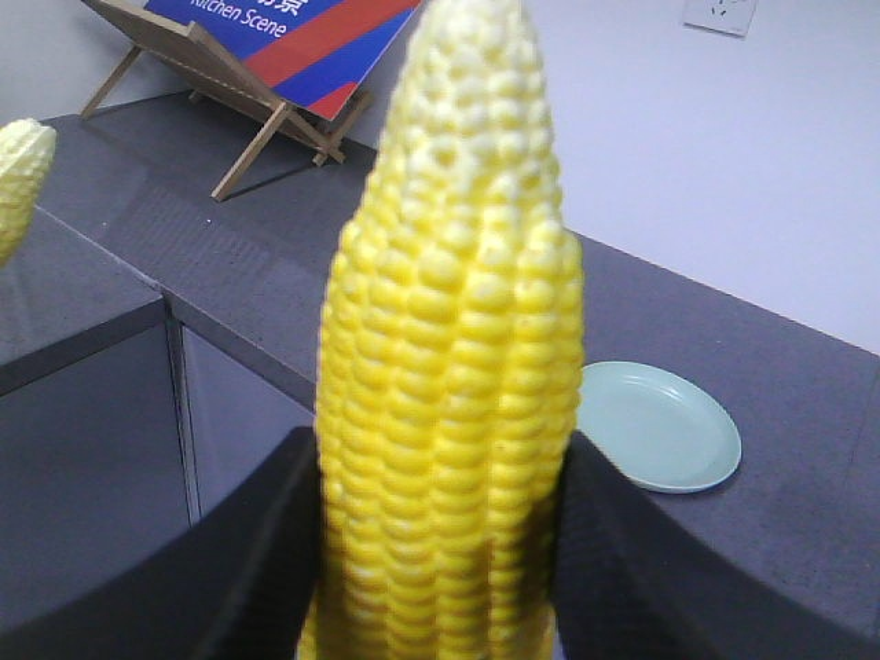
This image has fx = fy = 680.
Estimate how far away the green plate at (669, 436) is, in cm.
77.9
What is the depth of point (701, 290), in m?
1.089
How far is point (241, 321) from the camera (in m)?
0.880
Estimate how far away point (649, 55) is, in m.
1.024
